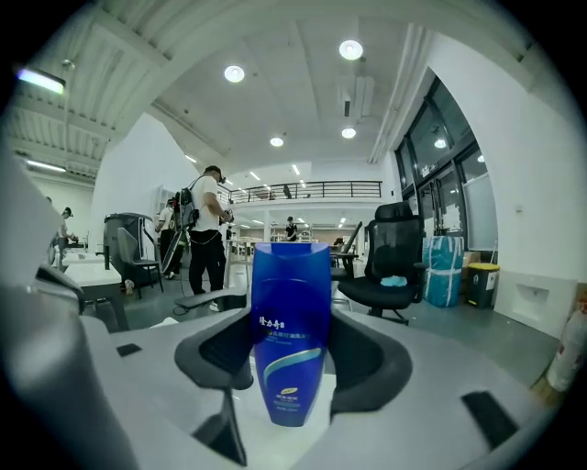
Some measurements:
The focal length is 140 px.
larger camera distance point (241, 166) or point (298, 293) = Point (241, 166)
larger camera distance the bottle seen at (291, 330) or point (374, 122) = Point (374, 122)
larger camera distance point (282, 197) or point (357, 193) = Point (282, 197)
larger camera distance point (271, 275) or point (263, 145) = Point (263, 145)
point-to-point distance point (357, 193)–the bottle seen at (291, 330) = 20.2 feet
